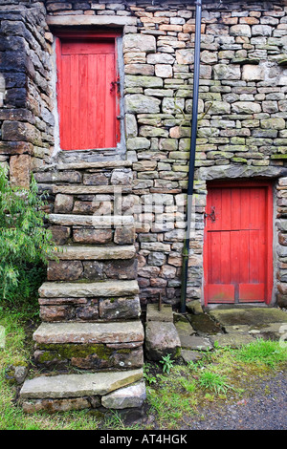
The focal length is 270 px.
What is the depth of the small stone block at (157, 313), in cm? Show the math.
Opposite edges: (146, 313), (173, 313)
Real span ≈ 33.0 cm
Apparent span = 173 − 146 = 27 px
Distance = focal length × real span / apparent span = 270 × 33.0 / 27 = 330.0 cm
